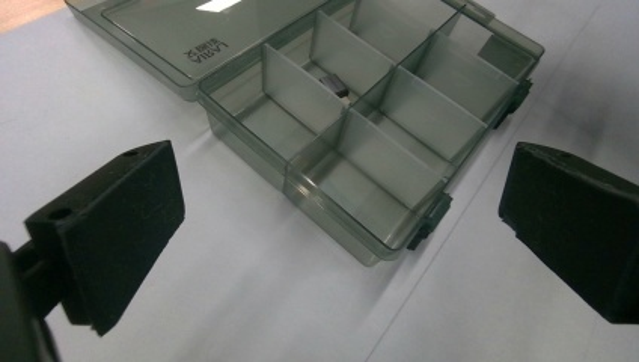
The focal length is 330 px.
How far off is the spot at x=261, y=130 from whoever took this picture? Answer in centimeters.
Approx. 21.0 centimeters
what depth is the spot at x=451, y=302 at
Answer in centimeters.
Approx. 17.8 centimeters
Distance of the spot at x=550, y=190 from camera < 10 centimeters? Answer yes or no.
Yes
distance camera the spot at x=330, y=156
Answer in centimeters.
Approx. 20.7 centimeters
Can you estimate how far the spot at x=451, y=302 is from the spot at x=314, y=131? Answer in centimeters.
Approx. 12.8 centimeters
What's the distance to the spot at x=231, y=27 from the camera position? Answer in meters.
Approx. 0.248 meters
